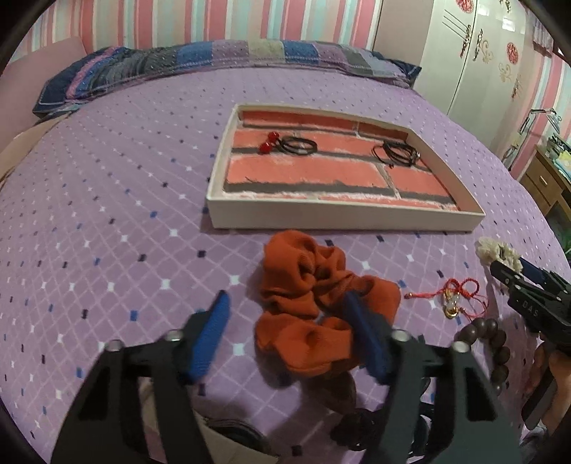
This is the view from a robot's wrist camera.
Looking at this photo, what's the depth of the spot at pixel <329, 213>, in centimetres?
It's roughly 17.5 centimetres from the lens.
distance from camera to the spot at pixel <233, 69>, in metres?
Around 0.708 metres.
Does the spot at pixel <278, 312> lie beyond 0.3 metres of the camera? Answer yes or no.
No.
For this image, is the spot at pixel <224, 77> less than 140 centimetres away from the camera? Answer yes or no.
Yes.
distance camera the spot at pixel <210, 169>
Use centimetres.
I'd say 23.7 centimetres.
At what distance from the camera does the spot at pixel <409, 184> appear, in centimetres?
It's 26.6 centimetres away.
